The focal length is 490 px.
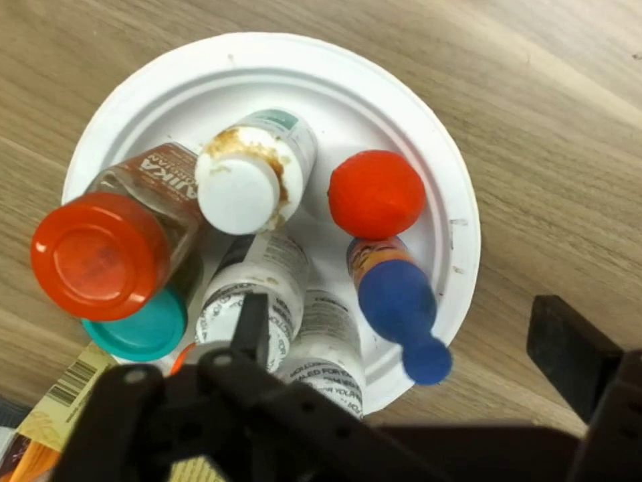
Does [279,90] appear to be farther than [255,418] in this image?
Yes

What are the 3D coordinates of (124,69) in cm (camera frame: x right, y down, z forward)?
(-9.9, -8.6, 24.4)

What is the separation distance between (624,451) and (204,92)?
21.5 cm

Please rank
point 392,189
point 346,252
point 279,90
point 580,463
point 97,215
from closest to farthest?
point 580,463, point 97,215, point 392,189, point 279,90, point 346,252

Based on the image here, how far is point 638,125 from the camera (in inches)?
9.56

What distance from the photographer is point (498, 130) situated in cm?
24.7

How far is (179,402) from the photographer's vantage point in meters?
0.109

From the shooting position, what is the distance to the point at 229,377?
108mm

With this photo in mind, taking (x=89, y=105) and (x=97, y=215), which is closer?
(x=97, y=215)

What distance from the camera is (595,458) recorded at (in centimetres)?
7.7

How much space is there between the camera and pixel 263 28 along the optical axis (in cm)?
23.5

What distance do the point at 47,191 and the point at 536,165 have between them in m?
0.261

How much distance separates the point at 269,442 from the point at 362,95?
0.577 ft

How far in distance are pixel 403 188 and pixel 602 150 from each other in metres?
0.110

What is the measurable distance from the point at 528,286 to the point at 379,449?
22.3 cm

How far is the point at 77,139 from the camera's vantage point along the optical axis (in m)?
0.257

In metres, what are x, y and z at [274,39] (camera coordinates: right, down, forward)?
(-0.021, -0.090, 0.218)

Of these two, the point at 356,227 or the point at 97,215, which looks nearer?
the point at 97,215

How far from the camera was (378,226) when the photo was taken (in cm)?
22.3

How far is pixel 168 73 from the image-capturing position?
0.743 ft

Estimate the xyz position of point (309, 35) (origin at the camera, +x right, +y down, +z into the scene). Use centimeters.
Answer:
(-0.5, -9.8, 23.5)

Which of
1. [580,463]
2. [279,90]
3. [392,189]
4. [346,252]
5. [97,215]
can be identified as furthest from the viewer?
[346,252]

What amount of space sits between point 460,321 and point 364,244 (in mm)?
72
